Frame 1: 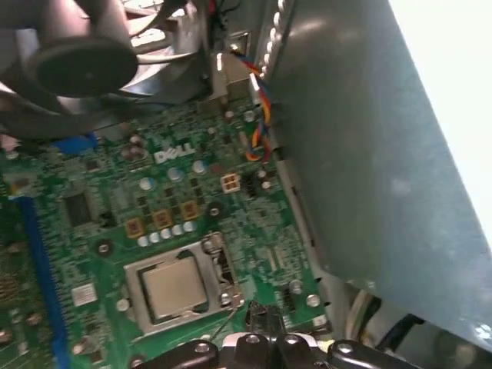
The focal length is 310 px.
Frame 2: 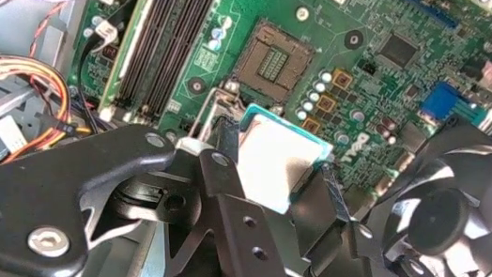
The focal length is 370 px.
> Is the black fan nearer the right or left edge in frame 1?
left
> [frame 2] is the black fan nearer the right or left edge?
right
